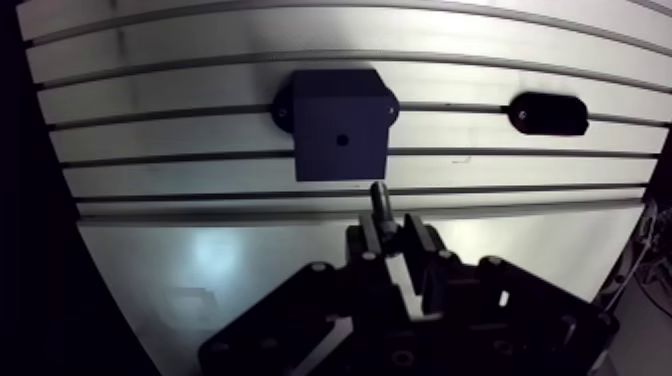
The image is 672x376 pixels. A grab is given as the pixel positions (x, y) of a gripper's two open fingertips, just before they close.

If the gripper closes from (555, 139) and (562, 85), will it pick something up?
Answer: Yes

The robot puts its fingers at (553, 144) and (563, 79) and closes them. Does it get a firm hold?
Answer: Yes

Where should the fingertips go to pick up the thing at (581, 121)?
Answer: [[548, 145], [554, 78]]

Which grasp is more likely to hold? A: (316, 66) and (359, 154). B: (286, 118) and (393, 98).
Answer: B

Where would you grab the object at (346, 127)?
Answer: [[286, 119], [392, 120]]

